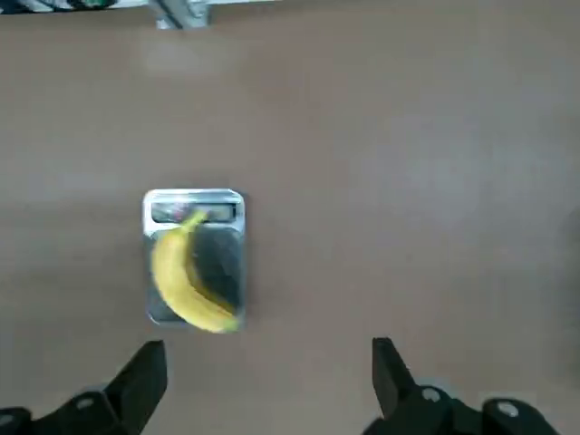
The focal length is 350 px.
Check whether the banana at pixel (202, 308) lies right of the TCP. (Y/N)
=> N
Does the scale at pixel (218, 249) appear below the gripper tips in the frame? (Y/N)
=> N.
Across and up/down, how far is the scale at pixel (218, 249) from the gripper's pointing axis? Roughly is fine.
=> The alignment correction needed for the scale at pixel (218, 249) in the gripper frame is 10 cm to the left and 3 cm down.
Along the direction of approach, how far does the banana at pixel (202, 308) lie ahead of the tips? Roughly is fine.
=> 31 cm.
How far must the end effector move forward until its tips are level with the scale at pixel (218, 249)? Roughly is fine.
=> 36 cm ahead.
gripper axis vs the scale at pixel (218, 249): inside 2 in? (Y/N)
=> N
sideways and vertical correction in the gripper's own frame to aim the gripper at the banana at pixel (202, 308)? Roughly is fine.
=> Move 11 cm to the left and 11 cm down.
